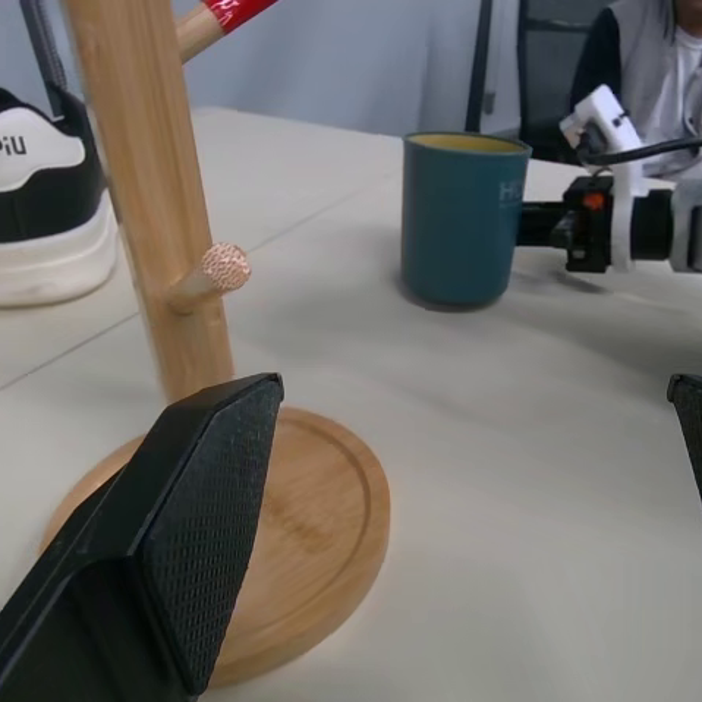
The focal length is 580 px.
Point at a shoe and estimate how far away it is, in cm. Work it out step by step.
Position in the image: (35, 219)
Edges: (37, 109), (37, 304)
Span in pixels = 304 - 109 = 195 px
Real span ≈ 11.5 cm
Depth = focal length × real span / span in pixels = 580 × 11.5 / 195 = 34.2 cm
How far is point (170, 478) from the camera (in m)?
0.064
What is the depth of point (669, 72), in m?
1.336
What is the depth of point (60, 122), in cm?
35.8
